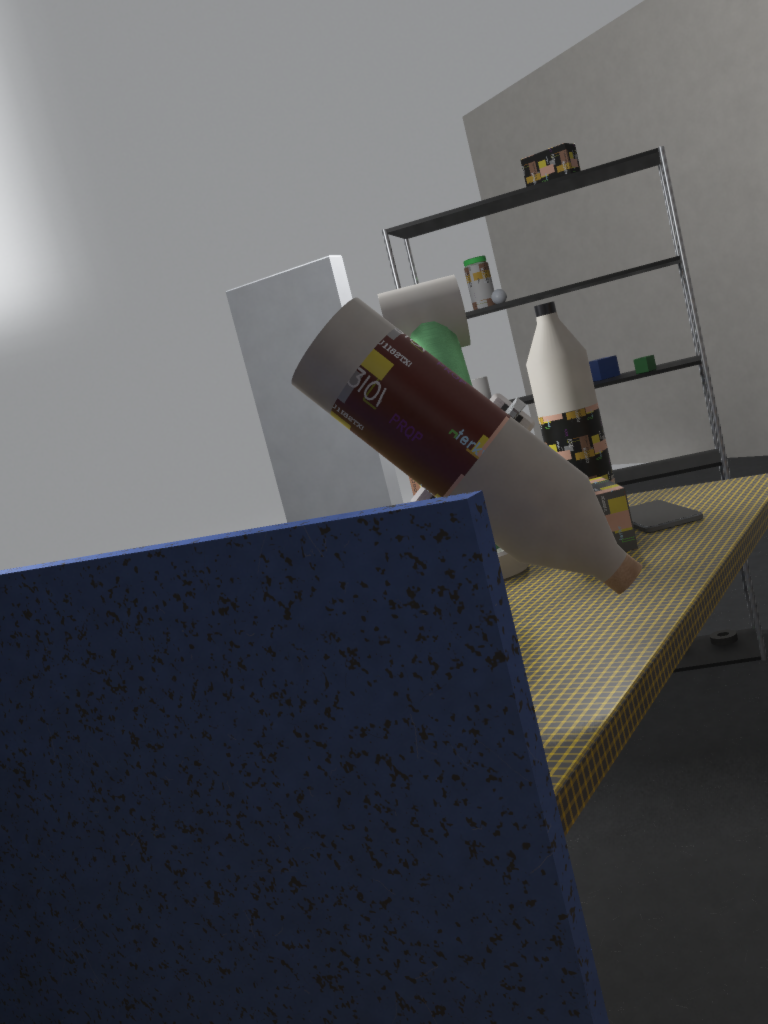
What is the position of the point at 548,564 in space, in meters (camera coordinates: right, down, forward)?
(0.130, 0.041, 0.769)

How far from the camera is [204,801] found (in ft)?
2.26

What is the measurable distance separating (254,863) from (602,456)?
0.89 metres

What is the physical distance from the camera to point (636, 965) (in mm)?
1443

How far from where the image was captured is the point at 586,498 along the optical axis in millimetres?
752

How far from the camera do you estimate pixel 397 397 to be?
744 mm

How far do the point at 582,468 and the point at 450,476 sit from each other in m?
0.69

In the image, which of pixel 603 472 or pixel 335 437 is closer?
pixel 603 472

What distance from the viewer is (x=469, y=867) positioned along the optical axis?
1.922ft

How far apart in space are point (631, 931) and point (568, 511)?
1052 millimetres

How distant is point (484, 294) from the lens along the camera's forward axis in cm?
262.7

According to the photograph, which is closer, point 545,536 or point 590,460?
point 545,536

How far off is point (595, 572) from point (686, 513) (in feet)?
1.67

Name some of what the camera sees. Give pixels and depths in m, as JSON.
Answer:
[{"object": "bottle", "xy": [459, 444], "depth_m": 0.742}]

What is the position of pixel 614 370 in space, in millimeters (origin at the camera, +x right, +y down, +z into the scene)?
(610, -374, 2580)

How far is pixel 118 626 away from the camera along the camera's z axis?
2.262ft

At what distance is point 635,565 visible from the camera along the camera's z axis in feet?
2.53
